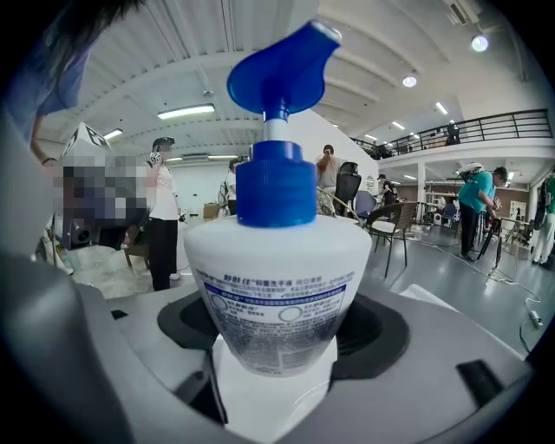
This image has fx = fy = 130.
**Say whether the surface at x=225, y=100 sits closer to the lens than the surface at x=228, y=119 does.**
yes

